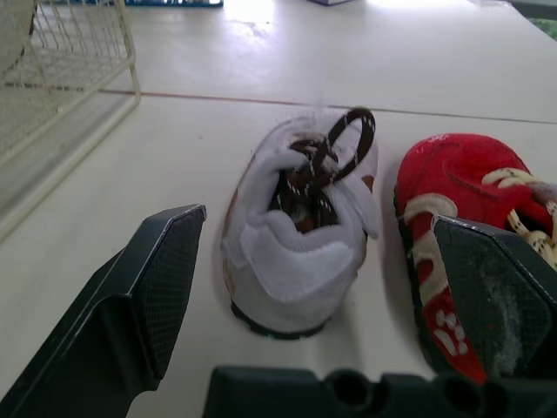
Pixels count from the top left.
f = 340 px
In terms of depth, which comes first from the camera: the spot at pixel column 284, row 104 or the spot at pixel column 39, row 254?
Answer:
spot at pixel column 39, row 254
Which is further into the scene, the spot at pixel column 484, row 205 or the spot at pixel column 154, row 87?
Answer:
spot at pixel column 154, row 87
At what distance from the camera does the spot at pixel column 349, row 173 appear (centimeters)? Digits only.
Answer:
13.3
